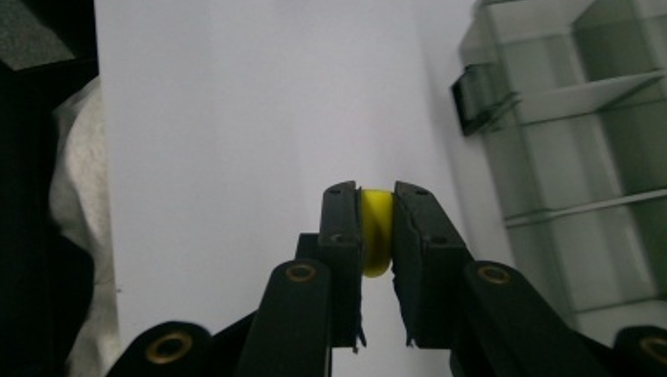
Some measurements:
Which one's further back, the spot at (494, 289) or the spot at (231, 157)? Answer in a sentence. Checking the spot at (494, 289) against the spot at (231, 157), the farther from the camera turns out to be the spot at (231, 157).
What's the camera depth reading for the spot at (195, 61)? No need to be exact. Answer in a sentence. The distance between the lens and the spot at (195, 61) is 20 cm.
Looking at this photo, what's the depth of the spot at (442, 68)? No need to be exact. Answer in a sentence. Relative to the camera, the spot at (442, 68) sits at a depth of 20 cm.
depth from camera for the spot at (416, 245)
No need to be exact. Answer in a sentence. The distance from the camera to the spot at (416, 245) is 7 cm.
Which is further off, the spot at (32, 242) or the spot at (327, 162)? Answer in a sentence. When the spot at (32, 242) and the spot at (327, 162) are compared by camera distance, the farther is the spot at (32, 242).
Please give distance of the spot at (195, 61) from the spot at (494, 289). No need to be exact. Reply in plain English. Straight-line distance, the spot at (195, 61) to the spot at (494, 289): 19 cm.
